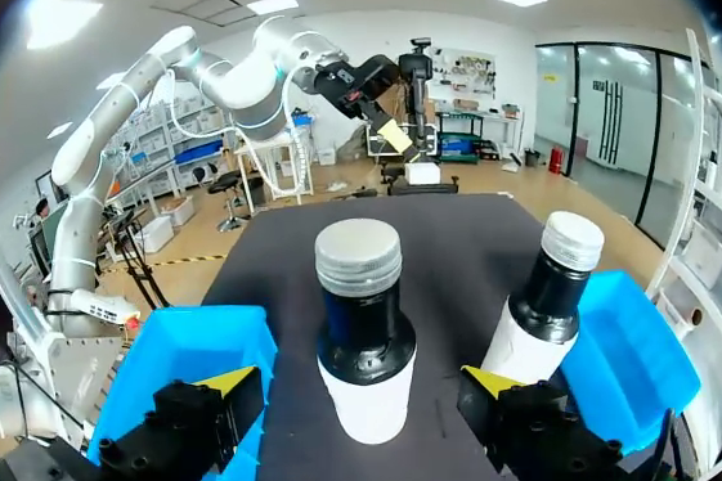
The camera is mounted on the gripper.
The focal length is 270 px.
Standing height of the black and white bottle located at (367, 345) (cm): 19.6
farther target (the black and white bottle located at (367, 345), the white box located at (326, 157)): white box
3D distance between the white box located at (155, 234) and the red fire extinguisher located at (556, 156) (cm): 524.6
